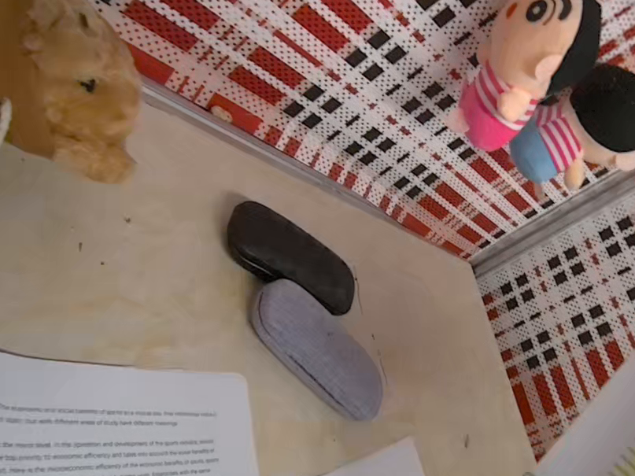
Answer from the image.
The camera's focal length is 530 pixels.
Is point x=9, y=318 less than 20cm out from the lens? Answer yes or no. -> No
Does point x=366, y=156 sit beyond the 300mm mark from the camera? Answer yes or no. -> Yes
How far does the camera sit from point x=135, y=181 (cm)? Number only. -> 47.7
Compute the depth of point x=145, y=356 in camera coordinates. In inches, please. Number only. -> 15.9
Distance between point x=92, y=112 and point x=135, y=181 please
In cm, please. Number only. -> 9.4
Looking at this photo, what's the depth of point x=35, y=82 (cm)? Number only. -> 36.2
